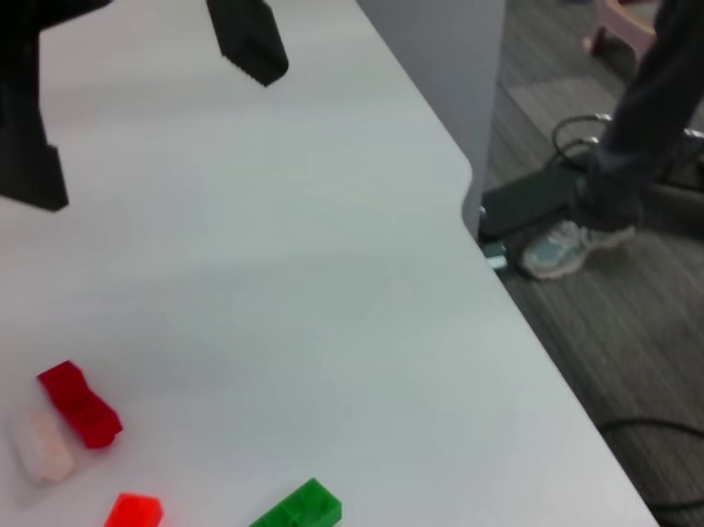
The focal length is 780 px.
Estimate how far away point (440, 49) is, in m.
0.819
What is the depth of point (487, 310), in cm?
36.7
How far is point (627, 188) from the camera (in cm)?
137.8
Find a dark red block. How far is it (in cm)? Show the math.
Location: (79, 401)
Edges: (64, 418), (95, 393)
Size in pixels = √((95 - 64)² + (418 - 393)²) = 40 px
True size ≈ 1.6 cm
Depth = focal length × true size / size in pixels = 780 × 1.6 / 40 = 31.2 cm
